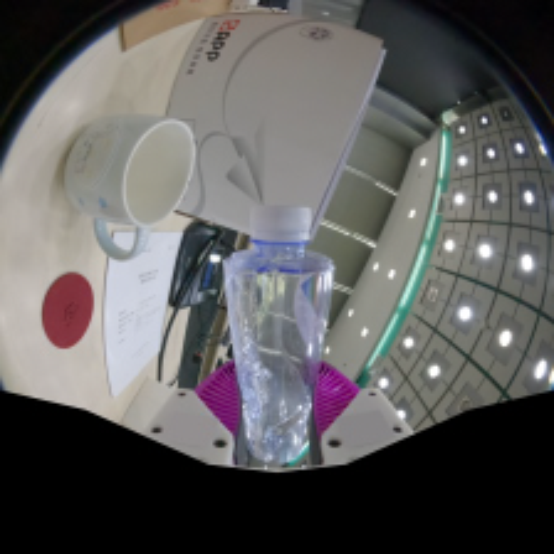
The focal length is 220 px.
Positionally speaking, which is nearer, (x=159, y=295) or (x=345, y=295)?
(x=159, y=295)

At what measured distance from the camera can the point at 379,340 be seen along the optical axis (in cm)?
323.2

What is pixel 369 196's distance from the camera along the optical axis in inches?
175.22

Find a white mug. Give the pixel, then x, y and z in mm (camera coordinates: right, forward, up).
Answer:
(139, 179), at (-119, 142, 83)

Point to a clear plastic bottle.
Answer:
[280, 347]

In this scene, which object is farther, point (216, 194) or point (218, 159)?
point (216, 194)

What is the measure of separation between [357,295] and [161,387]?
4973 millimetres

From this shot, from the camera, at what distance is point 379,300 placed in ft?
12.365

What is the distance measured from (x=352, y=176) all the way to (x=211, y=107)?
16.240 feet

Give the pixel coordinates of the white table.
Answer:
(43, 216)

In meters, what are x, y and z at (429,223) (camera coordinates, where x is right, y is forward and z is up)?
(2.427, 2.774, 0.837)

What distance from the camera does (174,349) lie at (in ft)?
1.874

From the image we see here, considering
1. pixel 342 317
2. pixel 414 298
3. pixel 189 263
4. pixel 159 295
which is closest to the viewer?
pixel 159 295

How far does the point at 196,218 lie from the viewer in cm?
43.6

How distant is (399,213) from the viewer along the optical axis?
396.8cm

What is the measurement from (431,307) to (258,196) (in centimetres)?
297.5

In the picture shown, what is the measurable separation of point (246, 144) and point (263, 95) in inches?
2.36

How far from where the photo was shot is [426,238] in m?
2.812

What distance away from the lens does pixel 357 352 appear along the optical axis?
3811 millimetres

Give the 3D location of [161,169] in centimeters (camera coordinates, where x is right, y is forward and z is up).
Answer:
(-10.1, 15.0, 9.2)
